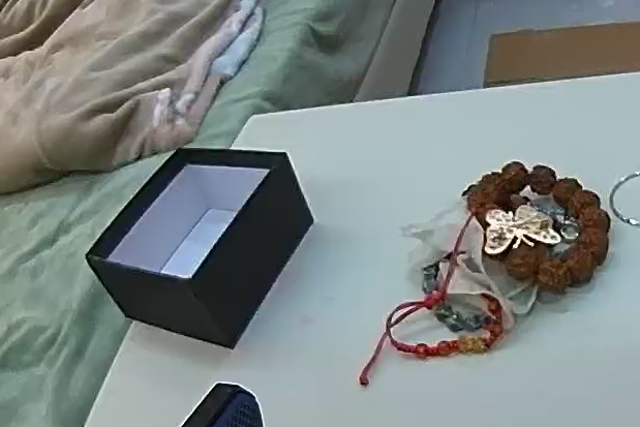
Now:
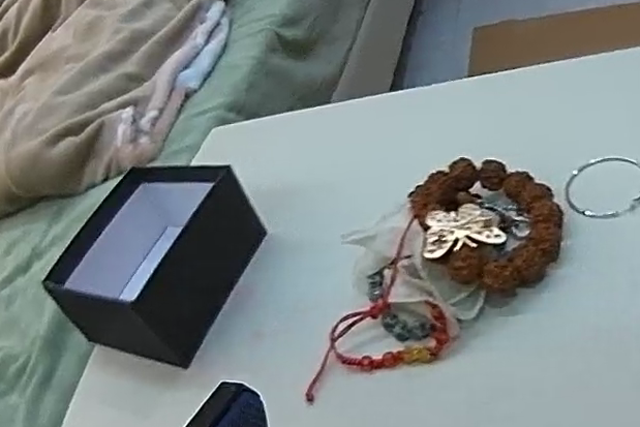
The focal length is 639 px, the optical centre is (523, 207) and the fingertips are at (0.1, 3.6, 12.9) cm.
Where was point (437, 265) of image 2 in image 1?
[495, 261]
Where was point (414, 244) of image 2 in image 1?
[472, 240]
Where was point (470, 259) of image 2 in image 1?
[527, 257]
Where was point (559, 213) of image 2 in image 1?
[606, 219]
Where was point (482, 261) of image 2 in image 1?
[538, 259]
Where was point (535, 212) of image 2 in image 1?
[584, 217]
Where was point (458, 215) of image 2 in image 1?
[516, 215]
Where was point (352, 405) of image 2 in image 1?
[404, 390]
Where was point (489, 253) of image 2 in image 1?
[544, 253]
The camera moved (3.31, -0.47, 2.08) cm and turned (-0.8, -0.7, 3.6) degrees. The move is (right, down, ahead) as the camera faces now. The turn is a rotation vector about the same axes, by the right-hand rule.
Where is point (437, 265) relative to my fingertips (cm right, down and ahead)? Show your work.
Match in image 1: (495, 261)
Lens distortion: small
Without the rotation = (495, 261) rotated by (0.8, 0.7, -3.6) degrees = (506, 253)
Disparity in x = 506 − 437 = 69 px
Pixels from centre = 506 − 523 = -17 px
Depth = (focal length × move right − pixels from centre × move ahead) / disparity = (639 × 3.31 − (-17) × 2.08) / 69 = (2115.09 − (-35.36)) / 69 = 2150.45 / 69 = 31.2 cm
Right of the camera = (x − centre x) × depth / focal length = (437 − 523) × 31.2 / 639 = -4.2 cm
Down from the camera = (y − centre y) × depth / focal length = (265 − 207) × 31.2 / 639 = 2.8 cm
From the fingertips = (right, down, depth) − fingertips = (-4.2, 2.8, 31.2) − (0.1, 3.6, 12.9) = (-4.3, -0.8, 18.3) cm
Is that point where the fingertips would close? no
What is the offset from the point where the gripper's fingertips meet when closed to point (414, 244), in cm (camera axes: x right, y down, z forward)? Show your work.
Match in image 1: (472, 240)
Lens distortion: small
Without the rotation = (472, 240) rotated by (0.8, 0.7, -3.6) degrees = (482, 234)
Disparity in x = 482 − 414 = 68 px
Pixels from centre = 482 − 523 = -41 px
Depth = (focal length × move right − pixels from centre × move ahead) / disparity = (639 × 3.31 − (-41) × 2.08) / 68 = (2115.09 − (-85.28)) / 68 = 2200.37 / 68 = 32.4 cm
Right of the camera = (x − centre x) × depth / focal length = (414 − 523) × 32.4 / 639 = -5.5 cm
Down from the camera = (y − centre y) × depth / focal length = (244 − 207) × 32.4 / 639 = 1.9 cm
From the fingertips = (right, down, depth) − fingertips = (-5.5, 1.9, 32.4) − (0.1, 3.6, 12.9) = (-5.6, -1.7, 19.5) cm
Is that point where the fingertips would close? no
